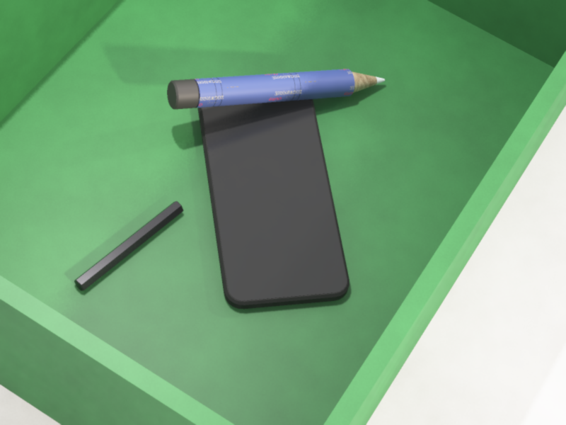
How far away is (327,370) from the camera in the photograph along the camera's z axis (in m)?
0.676

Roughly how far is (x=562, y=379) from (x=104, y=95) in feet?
1.092

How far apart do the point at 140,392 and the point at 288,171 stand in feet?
0.769

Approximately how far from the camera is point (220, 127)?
0.746 m

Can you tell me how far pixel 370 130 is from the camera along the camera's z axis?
76.7 cm

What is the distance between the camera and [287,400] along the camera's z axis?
66.4 centimetres

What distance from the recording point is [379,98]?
0.781m

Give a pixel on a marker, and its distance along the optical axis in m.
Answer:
(266, 88), 0.736 m

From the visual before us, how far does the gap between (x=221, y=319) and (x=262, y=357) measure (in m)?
0.033

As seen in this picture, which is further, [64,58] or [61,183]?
[64,58]

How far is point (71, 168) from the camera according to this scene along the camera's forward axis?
728mm

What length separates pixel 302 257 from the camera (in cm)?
70.3

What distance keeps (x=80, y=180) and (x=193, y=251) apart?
0.084 metres

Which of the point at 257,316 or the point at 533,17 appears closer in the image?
the point at 257,316

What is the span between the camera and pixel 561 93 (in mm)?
667

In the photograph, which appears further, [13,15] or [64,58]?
[64,58]

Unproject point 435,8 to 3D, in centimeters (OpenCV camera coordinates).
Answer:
(10.6, -14.2, 82.7)

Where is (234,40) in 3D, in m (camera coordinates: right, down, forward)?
(-0.032, -0.115, 0.793)
